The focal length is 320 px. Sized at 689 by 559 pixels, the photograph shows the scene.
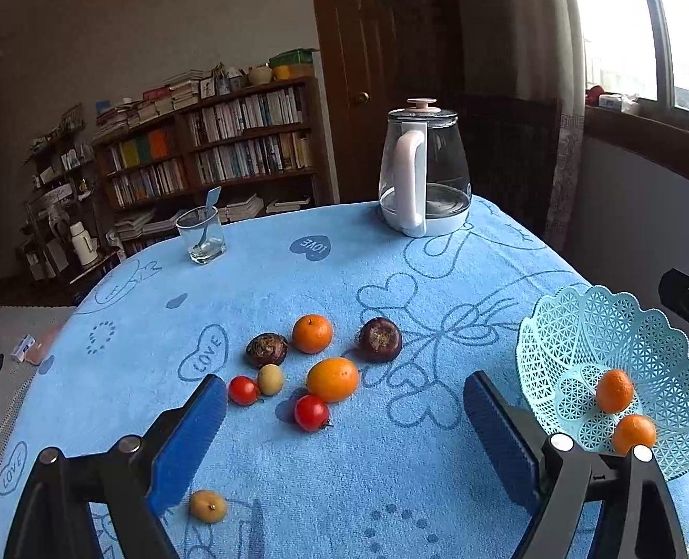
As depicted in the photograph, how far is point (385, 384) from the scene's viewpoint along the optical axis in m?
0.275

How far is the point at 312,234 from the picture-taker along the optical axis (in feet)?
1.747

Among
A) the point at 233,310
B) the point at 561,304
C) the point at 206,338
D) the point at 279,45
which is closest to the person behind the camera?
the point at 561,304

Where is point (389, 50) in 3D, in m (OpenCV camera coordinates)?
(0.255, -1.306, 1.493)

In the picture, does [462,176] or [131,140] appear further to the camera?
[131,140]

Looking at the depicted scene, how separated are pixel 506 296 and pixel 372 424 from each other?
22.2 cm

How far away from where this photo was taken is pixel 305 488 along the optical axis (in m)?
0.201

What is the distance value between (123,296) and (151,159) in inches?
71.90

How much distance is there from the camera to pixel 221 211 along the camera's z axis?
1884 millimetres

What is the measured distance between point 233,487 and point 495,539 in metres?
0.196

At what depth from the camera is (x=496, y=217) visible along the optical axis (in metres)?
0.515

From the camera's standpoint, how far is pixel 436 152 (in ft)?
1.418

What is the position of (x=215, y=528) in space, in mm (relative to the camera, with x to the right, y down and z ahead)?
(-95, 182, 170)

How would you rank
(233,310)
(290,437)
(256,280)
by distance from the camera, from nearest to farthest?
(290,437), (233,310), (256,280)

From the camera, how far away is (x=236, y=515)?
0.182m

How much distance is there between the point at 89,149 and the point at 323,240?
2.626 m

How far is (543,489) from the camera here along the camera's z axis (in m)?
0.054

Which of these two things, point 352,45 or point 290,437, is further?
point 352,45

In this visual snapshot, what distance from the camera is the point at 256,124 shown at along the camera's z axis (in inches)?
64.51

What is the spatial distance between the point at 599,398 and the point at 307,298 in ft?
1.091

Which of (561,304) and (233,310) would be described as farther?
(233,310)

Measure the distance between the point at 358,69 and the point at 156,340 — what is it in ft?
5.917

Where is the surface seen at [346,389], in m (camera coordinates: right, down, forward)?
(0.002, 0.090, 0.256)
